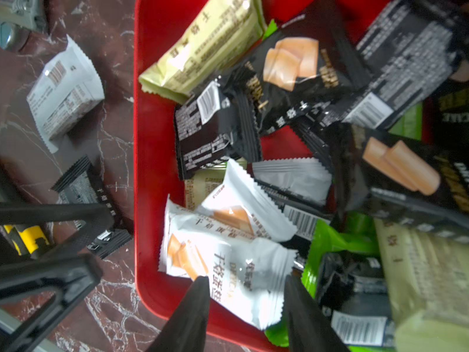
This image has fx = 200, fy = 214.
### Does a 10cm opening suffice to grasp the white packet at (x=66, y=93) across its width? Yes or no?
yes

